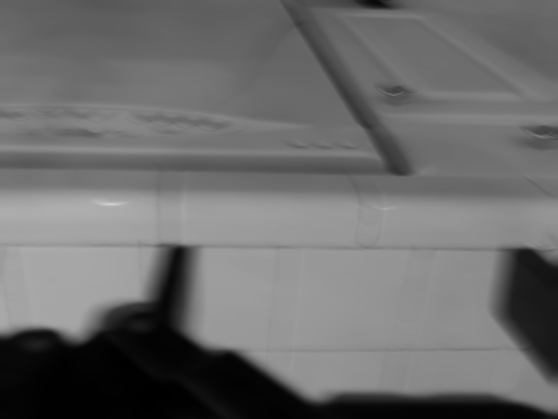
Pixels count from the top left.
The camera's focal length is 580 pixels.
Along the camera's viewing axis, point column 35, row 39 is 0.779 m out.
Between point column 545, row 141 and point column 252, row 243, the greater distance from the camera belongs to point column 545, row 141.
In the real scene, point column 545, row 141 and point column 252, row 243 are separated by 0.319 m, point to point.
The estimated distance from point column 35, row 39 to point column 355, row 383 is 0.615 m.
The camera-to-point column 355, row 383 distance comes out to 0.554 m.
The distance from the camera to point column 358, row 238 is 0.469 m.
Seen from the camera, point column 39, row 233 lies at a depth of 0.434 m.
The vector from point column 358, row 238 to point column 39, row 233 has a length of 0.250 m.
